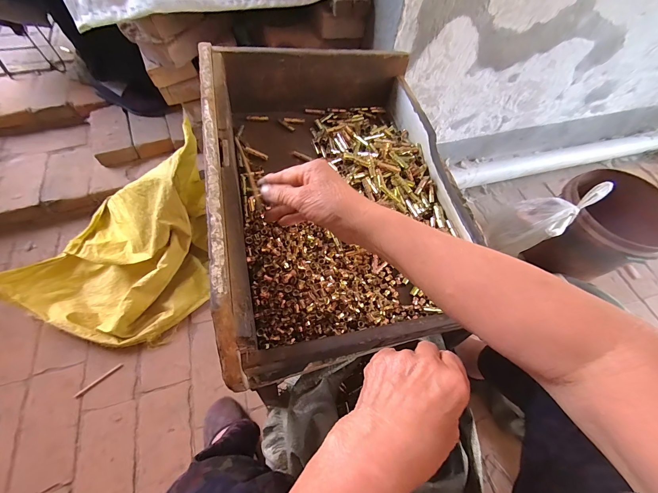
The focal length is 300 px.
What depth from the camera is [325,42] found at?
71.9cm

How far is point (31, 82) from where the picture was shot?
99.3 cm

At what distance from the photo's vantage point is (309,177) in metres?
0.325

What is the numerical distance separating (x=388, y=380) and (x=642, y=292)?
114.0 centimetres

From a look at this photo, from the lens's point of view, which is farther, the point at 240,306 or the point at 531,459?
the point at 531,459

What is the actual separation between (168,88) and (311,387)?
0.784 meters

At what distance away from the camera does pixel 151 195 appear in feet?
2.383

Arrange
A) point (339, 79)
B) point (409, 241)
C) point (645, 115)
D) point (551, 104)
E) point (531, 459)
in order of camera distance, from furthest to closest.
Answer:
point (645, 115) > point (551, 104) > point (339, 79) > point (531, 459) > point (409, 241)

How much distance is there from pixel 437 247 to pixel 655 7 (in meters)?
0.949

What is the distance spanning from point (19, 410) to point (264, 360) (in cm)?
72.9

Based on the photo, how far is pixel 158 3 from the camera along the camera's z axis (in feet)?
1.880

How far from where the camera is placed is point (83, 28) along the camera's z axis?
573mm

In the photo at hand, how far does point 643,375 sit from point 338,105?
0.573 metres

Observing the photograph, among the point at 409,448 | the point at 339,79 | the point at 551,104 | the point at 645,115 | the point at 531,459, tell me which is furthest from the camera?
the point at 645,115

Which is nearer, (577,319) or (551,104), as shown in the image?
(577,319)

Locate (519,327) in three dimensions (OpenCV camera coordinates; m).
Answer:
(0.151, 0.064, 0.238)

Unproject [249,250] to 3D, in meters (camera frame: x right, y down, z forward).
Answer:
(-0.099, 0.005, 0.377)

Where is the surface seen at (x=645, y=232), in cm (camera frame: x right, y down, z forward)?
(84.8, -3.9, 80.5)

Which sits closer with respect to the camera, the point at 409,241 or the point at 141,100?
the point at 409,241

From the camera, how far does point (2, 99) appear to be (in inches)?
37.34

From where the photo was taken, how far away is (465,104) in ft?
2.650

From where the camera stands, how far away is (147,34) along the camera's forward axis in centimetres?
65.5

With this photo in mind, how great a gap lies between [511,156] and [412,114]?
719 mm
